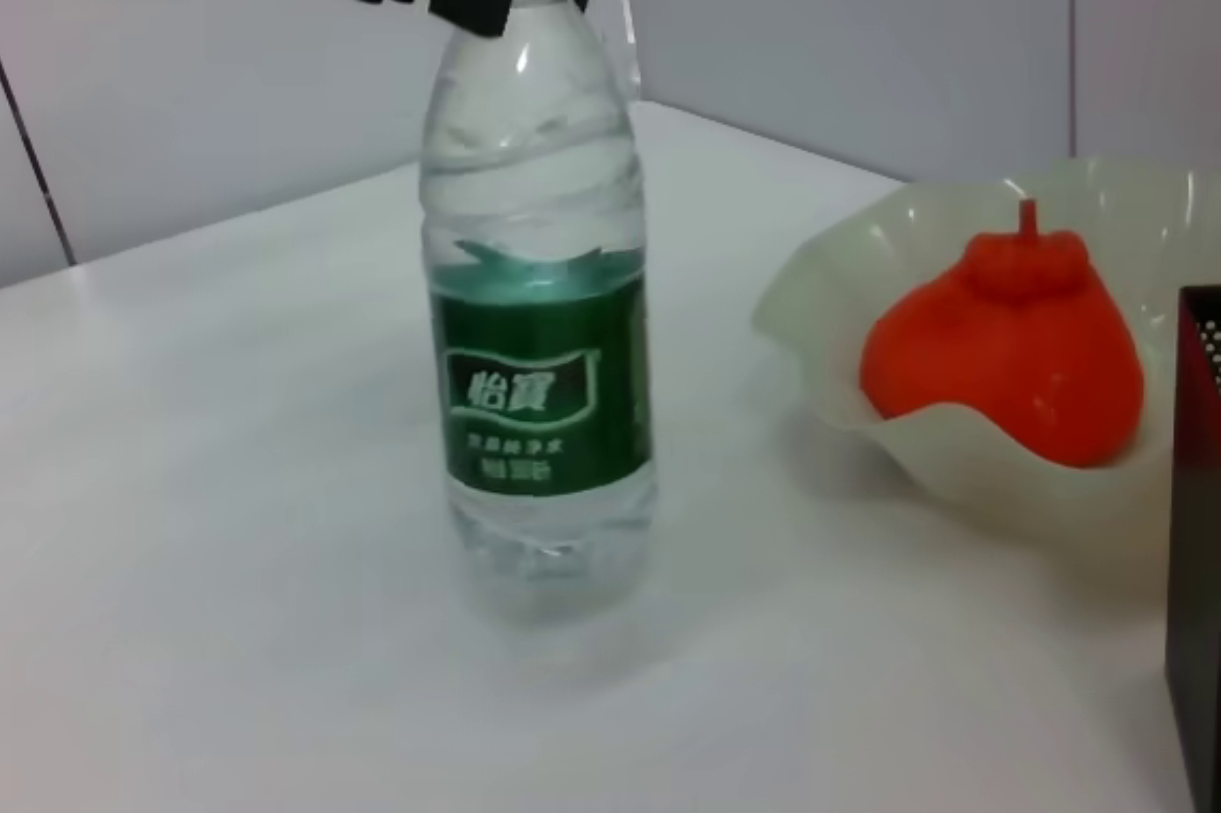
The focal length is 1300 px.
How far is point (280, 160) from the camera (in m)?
0.848
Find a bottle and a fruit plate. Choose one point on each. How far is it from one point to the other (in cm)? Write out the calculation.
Bottle: pixel (529, 192), depth ~ 33.2 cm
Fruit plate: pixel (1146, 222), depth ~ 49.5 cm
Difference across the image ~ 23.0 cm
Depth difference = 49.5 - 33.2 = 16.3 cm
Distance = sqrt(difference across the image**2 + depth difference**2) = sqrt(23.0**2 + 16.3**2) = 28.2 cm
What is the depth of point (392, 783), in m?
0.353
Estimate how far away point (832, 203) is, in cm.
67.8
